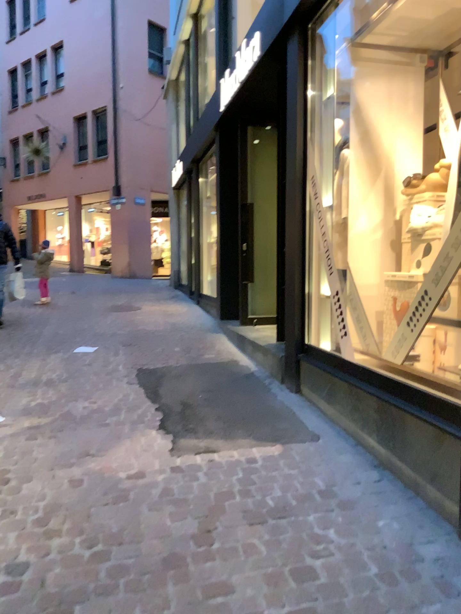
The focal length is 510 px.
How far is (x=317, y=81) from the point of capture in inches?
155

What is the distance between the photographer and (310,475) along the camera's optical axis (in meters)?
2.61

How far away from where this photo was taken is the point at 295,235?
3963 millimetres

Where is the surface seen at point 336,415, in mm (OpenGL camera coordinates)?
(695, -748, -3312)

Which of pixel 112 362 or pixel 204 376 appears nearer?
pixel 204 376

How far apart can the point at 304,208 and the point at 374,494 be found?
222 cm

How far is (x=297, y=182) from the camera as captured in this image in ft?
12.8

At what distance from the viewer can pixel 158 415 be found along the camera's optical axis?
3482 millimetres

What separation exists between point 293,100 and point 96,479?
10.1ft

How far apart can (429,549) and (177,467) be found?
1.29m

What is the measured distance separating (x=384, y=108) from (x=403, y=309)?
5.41 ft

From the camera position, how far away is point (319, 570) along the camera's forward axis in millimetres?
1885

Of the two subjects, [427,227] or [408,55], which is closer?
[427,227]

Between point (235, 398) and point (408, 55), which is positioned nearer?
point (235, 398)

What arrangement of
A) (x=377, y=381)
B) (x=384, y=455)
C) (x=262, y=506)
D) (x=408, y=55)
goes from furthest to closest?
1. (x=408, y=55)
2. (x=377, y=381)
3. (x=384, y=455)
4. (x=262, y=506)

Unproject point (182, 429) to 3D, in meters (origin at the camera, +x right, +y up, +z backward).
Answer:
(-0.30, -0.82, -3.24)

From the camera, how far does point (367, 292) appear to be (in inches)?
169

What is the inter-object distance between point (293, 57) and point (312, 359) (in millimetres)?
2363

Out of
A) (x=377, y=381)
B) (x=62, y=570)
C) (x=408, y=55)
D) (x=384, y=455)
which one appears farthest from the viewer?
(x=408, y=55)

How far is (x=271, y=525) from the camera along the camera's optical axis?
218 centimetres

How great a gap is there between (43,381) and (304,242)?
7.89 ft

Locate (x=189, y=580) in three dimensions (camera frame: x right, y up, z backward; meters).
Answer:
(-0.14, -1.00, -1.81)

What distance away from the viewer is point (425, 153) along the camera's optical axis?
412 cm
